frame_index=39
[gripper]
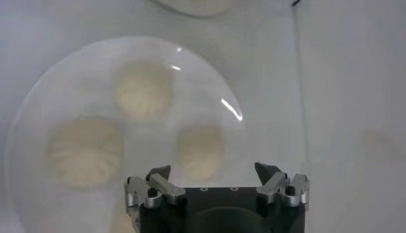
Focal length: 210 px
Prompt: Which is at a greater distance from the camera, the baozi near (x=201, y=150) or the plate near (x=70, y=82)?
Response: baozi

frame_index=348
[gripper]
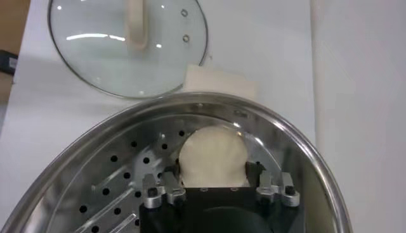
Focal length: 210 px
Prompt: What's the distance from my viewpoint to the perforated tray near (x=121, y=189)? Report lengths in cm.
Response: 23

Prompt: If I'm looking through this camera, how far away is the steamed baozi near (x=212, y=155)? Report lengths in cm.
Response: 24

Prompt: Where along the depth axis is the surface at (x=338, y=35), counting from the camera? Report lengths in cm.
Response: 50

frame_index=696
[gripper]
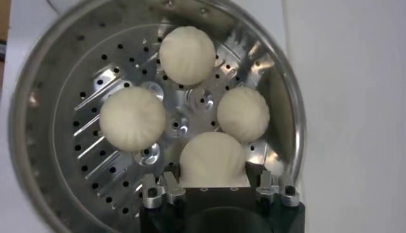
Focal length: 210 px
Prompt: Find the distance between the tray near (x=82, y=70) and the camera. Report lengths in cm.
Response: 25

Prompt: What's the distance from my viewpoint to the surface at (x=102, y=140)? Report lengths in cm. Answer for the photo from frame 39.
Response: 26

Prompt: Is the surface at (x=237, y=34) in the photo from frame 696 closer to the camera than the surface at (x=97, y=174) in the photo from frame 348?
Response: no

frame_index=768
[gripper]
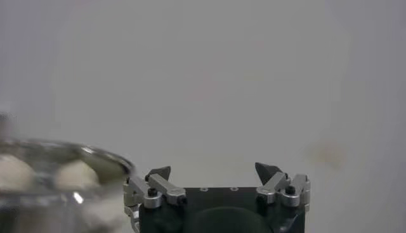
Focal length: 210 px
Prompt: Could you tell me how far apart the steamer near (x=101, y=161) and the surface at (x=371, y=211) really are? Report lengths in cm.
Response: 65

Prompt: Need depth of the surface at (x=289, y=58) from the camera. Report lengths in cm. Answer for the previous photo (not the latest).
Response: 54

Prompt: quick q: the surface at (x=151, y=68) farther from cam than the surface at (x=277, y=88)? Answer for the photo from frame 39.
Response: no

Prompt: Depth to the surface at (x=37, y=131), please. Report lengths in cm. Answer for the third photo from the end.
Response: 33

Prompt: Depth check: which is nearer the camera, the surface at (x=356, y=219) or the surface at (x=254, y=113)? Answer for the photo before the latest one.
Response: surface at (x=254, y=113)

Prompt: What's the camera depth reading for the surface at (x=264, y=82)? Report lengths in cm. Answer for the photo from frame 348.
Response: 46

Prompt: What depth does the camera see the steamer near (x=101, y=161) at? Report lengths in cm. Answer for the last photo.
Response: 46

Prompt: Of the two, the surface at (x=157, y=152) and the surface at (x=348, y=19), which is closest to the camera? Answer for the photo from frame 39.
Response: surface at (x=157, y=152)

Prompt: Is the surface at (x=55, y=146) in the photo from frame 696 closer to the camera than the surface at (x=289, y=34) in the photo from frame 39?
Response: yes

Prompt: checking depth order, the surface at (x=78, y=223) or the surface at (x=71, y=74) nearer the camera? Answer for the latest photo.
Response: surface at (x=78, y=223)

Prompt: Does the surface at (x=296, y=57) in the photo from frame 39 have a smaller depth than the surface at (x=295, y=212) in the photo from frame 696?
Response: no

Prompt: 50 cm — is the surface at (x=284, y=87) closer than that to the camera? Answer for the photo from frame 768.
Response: no

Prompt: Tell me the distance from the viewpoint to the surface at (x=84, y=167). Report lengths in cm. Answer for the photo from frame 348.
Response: 23

